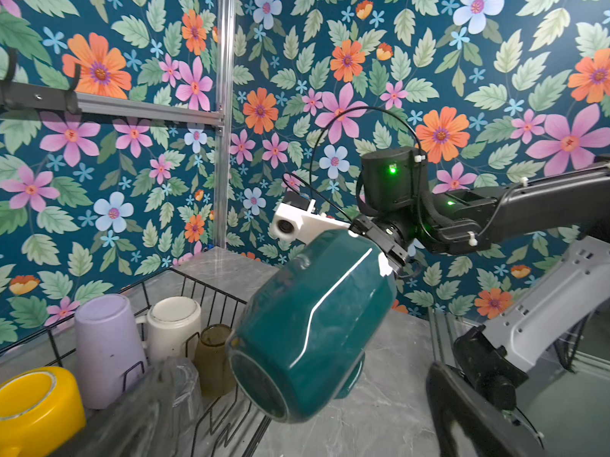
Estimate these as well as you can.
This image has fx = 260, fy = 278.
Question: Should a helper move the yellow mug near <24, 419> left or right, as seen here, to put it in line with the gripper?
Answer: right

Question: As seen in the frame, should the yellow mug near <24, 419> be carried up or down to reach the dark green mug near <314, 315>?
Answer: up

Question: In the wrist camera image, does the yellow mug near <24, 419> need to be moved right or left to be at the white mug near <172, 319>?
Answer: right

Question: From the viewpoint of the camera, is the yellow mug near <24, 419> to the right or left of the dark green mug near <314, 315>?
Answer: left

